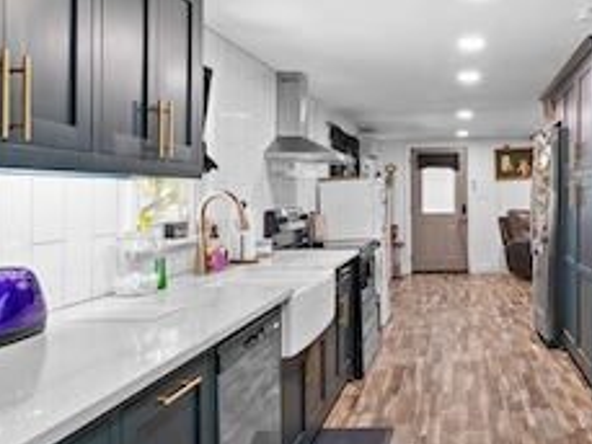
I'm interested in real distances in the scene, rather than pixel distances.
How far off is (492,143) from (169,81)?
919 cm

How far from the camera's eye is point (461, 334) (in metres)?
6.38

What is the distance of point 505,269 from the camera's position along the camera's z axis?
10.8 meters

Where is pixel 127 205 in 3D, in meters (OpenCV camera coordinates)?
(-0.67, -0.09, 3.13)

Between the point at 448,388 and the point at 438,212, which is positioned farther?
the point at 438,212

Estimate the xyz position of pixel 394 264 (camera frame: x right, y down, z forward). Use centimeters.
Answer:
(164, 65, 1065)

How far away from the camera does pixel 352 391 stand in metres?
4.75

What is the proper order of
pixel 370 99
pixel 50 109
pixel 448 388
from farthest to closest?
pixel 370 99, pixel 448 388, pixel 50 109

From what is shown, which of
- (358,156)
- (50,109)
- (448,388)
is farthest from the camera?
(358,156)

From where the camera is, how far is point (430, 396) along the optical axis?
14.9 feet

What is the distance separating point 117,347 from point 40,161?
54cm

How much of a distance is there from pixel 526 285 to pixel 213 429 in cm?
812

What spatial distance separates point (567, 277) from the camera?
5.08 m

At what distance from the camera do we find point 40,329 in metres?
2.21

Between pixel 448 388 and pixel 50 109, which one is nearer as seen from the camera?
pixel 50 109

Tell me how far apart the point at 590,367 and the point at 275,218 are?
8.06 ft

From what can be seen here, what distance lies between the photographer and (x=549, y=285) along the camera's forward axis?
5.45 metres

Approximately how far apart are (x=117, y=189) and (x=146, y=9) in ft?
2.76

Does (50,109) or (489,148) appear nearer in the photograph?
(50,109)

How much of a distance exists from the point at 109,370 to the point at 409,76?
173 inches

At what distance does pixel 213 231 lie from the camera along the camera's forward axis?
12.9 ft

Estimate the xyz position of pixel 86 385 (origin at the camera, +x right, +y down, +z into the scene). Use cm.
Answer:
(-41, 33, 161)

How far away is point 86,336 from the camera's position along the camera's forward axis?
86.0 inches
